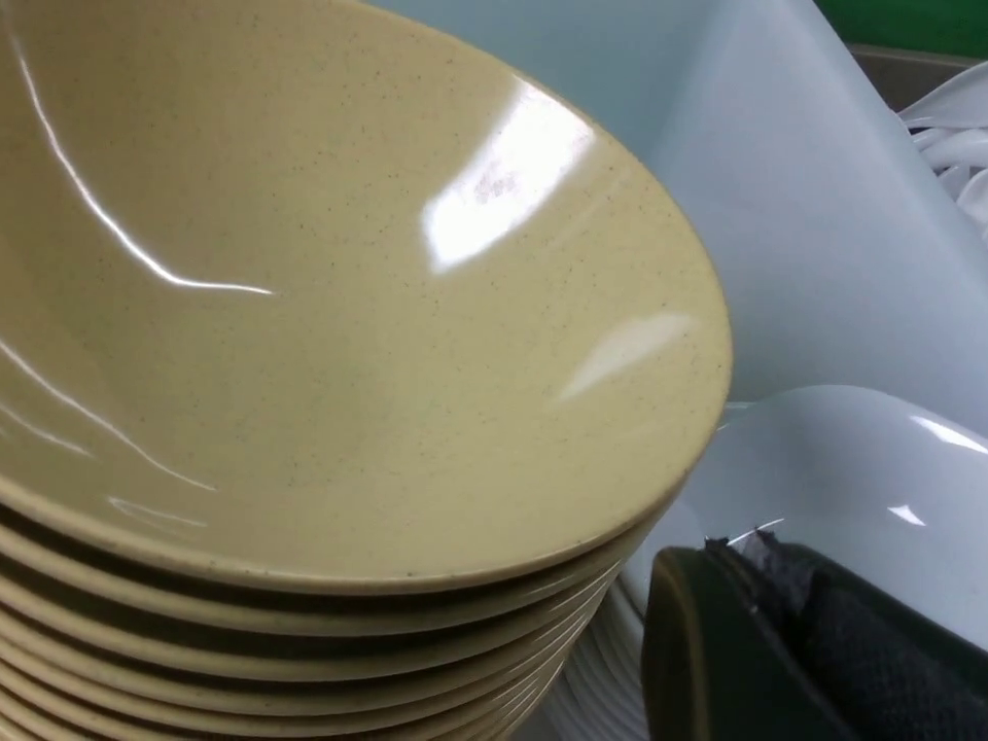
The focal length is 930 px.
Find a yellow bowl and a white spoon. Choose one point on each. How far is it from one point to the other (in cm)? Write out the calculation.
Yellow bowl: at (246, 279), depth ~ 30.8 cm
White spoon: at (982, 99), depth ~ 59.9 cm
Offset in the image plane ~ 45.6 cm
Depth offset = 59.9 - 30.8 = 29.1 cm
Straight-line distance = sqrt(offset in the image plane**2 + depth offset**2) = sqrt(45.6**2 + 29.1**2) = 54.1 cm
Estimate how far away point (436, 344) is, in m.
0.300
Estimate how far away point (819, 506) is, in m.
0.312
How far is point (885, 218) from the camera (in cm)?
38.1
